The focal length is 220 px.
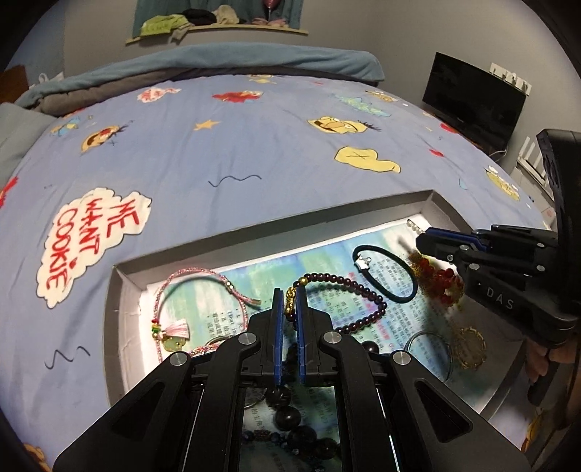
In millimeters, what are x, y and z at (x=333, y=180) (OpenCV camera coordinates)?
(49, -66, 242)

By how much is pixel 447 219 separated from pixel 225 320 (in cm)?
22.2

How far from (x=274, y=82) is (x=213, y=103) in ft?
1.062

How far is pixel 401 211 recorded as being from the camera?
7.81 inches

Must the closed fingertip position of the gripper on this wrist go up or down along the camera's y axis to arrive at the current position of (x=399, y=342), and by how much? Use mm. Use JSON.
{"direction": "down", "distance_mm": 37}

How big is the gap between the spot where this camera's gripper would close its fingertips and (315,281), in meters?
0.025

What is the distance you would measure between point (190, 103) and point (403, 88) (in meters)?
1.746

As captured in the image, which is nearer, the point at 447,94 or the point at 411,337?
the point at 411,337

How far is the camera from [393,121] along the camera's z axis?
46.3cm

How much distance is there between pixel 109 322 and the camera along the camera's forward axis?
0.093m

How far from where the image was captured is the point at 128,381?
0.273 ft

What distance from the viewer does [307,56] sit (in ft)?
2.410

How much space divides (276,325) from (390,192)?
217 millimetres

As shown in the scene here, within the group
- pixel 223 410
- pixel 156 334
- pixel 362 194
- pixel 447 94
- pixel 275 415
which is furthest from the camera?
pixel 447 94

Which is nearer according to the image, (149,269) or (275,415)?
(275,415)

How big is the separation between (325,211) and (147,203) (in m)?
0.176

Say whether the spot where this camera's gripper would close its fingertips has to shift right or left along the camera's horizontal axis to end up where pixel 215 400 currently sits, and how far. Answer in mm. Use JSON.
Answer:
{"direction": "left", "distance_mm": 19}

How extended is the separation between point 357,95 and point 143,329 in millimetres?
803

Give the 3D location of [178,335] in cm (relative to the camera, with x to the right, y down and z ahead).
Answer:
(-7.1, 6.0, 11.9)

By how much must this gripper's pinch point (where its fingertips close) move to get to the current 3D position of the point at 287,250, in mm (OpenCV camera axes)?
(-2, -26, 39)

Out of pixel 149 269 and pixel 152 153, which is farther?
pixel 152 153

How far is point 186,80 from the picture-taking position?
62.6 centimetres

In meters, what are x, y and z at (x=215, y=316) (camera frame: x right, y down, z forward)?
(-0.049, 0.050, 0.133)

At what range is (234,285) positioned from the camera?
14.9 cm

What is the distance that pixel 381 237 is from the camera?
190 mm

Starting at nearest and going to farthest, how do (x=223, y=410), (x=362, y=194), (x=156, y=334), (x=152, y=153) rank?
(x=223, y=410) → (x=156, y=334) → (x=362, y=194) → (x=152, y=153)

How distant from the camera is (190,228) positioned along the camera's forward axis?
0.178 m
